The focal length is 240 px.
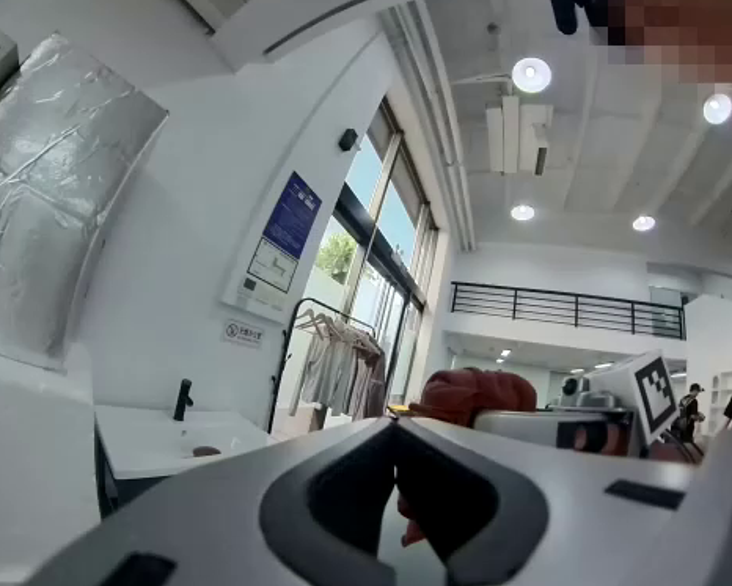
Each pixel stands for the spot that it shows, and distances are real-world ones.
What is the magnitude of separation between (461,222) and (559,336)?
3.486m

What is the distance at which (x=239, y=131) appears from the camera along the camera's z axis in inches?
40.41

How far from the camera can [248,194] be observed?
3.775 feet

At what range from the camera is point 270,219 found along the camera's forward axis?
1243mm

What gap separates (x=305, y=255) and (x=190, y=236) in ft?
2.281

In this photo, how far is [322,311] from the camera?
165.0cm

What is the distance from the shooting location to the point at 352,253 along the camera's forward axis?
2.668 meters

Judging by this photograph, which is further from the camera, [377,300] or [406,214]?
[406,214]

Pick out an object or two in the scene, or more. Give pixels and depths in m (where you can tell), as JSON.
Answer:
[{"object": "red cloth", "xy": [476, 393], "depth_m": 0.148}, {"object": "white desk", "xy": [162, 443]}]

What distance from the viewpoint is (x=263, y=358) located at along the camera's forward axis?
1.309 meters

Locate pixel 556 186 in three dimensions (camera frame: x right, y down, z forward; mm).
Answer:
(3740, -2202, 3662)

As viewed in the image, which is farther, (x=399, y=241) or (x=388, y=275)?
(x=399, y=241)

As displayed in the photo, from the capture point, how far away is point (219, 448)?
2.818 feet

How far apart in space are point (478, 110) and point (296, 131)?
3.510 meters

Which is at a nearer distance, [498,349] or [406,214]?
[406,214]

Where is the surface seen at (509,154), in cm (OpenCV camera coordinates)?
(254.7, -256.1, 352.8)

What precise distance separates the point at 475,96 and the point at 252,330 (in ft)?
14.513

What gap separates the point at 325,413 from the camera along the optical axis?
217.9cm
